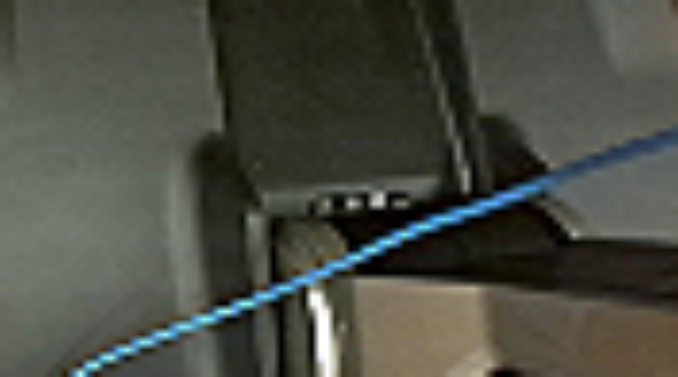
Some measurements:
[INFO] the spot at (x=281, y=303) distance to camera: 369 mm
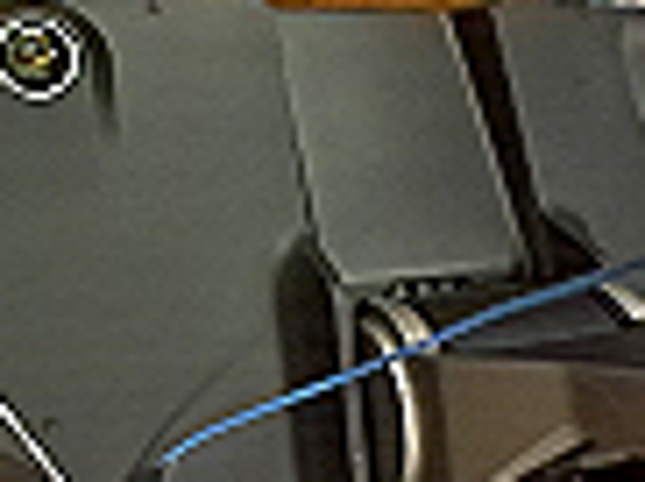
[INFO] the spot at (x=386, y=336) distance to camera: 363 mm
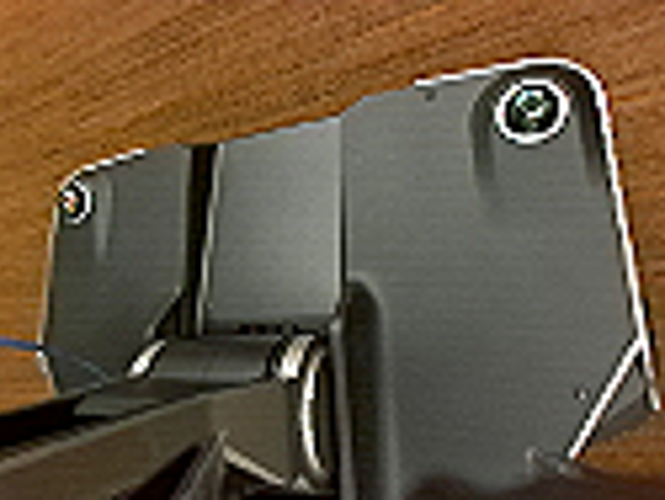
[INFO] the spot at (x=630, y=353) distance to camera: 361 mm
